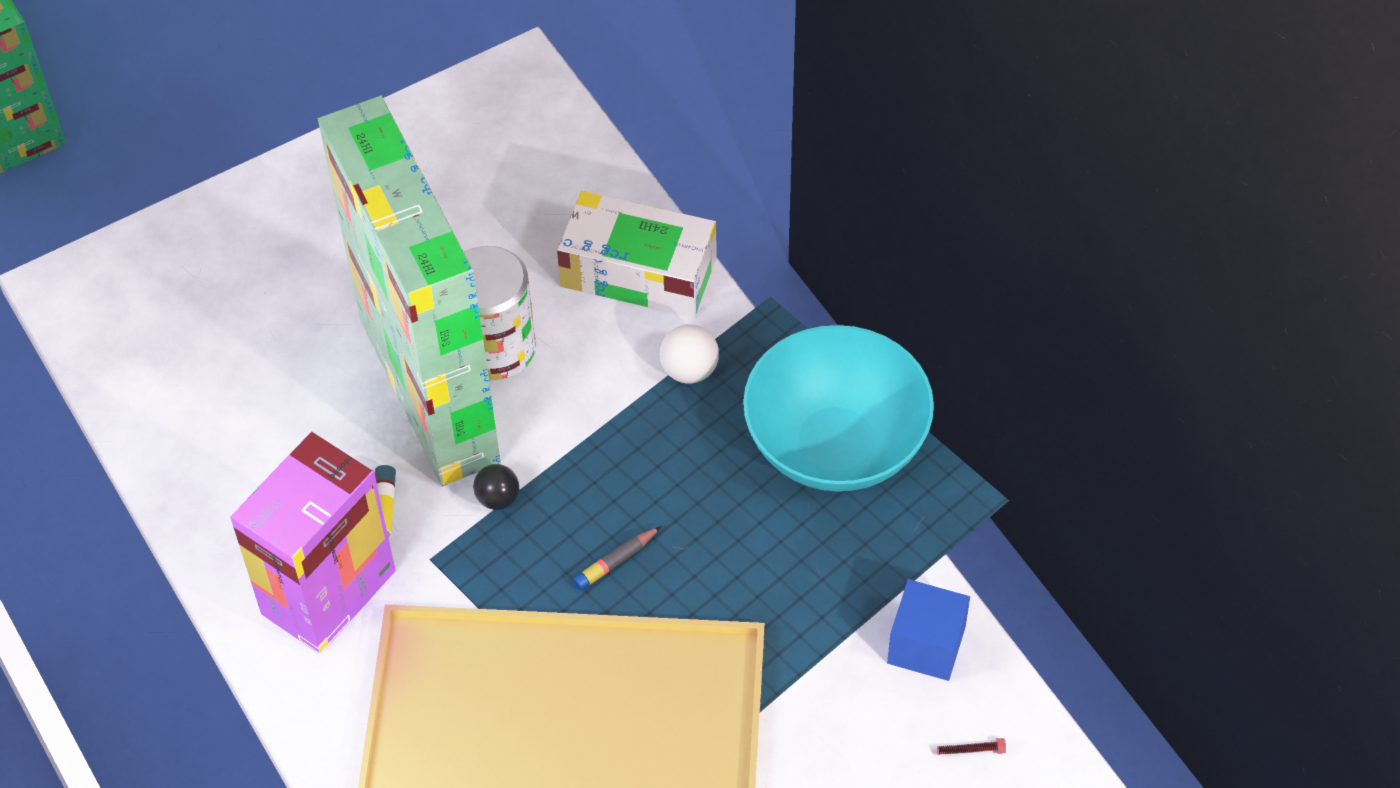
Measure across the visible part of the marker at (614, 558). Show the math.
True size: about 9.2 cm
Opposite edges: (575, 585), (661, 526)
Apparent size = sqrt((661 - 575)^2 + (585 - 526)^2) = 104 px
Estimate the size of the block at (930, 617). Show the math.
True size: about 7.2 cm
Opposite edges: (916, 671), (939, 588)
Apparent size = sqrt((939 - 916)^2 + (671 - 588)^2) = 86 px
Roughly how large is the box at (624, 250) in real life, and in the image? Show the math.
True size: about 13.7 cm
Opposite edges: (563, 236), (711, 271)
Apparent size = sqrt((711 - 563)^2 + (271 - 236)^2) = 152 px
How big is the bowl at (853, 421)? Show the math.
True size: about 15.5 cm
Opposite edges: (776, 344), (900, 468)
Apparent size = sqrt((900 - 776)^2 + (468 - 344)^2) = 175 px
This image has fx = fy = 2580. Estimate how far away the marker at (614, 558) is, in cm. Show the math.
Depth = focal length * true size / apparent size = 2580 * 9.2 / 104 = 228.2 cm
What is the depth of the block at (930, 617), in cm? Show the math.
Depth = focal length * true size / apparent size = 2580 * 7.2 / 86 = 216.0 cm
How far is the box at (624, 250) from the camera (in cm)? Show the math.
Depth = focal length * true size / apparent size = 2580 * 13.7 / 152 = 232.5 cm
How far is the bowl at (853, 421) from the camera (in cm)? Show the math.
Depth = focal length * true size / apparent size = 2580 * 15.5 / 175 = 228.5 cm
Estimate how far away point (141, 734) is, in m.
2.82
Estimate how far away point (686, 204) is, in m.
3.21
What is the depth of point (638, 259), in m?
2.31
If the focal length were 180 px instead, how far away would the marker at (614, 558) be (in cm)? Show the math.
Depth = focal length * true size / apparent size = 180 * 9.2 / 104 = 15.9 cm
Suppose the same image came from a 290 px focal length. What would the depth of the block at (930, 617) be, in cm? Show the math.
Depth = focal length * true size / apparent size = 290 * 7.2 / 86 = 24.3 cm
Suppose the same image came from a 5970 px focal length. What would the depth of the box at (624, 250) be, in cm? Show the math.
Depth = focal length * true size / apparent size = 5970 * 13.7 / 152 = 538.1 cm
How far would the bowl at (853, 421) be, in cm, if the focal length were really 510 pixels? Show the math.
Depth = focal length * true size / apparent size = 510 * 15.5 / 175 = 45.2 cm
